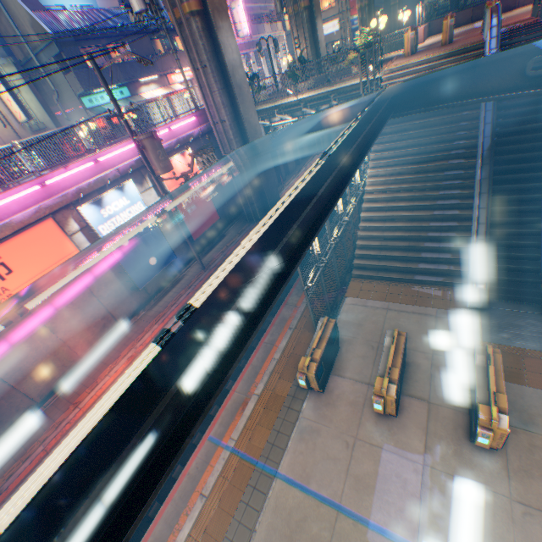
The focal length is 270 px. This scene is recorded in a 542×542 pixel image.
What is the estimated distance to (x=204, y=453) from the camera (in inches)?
300

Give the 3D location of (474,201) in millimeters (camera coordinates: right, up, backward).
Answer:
(7069, 2396, -9406)

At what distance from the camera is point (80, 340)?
11.6 m

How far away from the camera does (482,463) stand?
229 inches

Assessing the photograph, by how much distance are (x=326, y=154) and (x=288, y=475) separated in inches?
287

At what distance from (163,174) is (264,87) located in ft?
36.4

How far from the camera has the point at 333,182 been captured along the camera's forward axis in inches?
95.7

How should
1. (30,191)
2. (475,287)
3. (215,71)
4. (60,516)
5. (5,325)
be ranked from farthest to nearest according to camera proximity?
(215,71) → (30,191) → (475,287) → (5,325) → (60,516)

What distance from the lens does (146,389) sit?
0.99 meters

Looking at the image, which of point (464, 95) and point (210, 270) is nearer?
point (464, 95)

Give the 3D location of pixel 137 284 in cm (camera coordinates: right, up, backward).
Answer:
(-635, -62, -1290)

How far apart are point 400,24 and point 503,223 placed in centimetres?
6708

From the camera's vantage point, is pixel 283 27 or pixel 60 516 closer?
pixel 60 516

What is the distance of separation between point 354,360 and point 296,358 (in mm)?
1875

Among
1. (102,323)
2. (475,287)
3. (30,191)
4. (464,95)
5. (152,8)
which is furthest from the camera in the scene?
(152,8)

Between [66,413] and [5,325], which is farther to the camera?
[66,413]

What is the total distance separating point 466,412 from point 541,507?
1854 millimetres

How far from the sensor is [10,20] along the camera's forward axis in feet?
59.2

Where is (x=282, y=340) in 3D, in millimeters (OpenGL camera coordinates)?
(420, -2566, -9953)

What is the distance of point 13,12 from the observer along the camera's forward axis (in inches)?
701

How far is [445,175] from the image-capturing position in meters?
10.6

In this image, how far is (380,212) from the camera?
37.8 feet

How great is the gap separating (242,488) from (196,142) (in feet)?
53.9
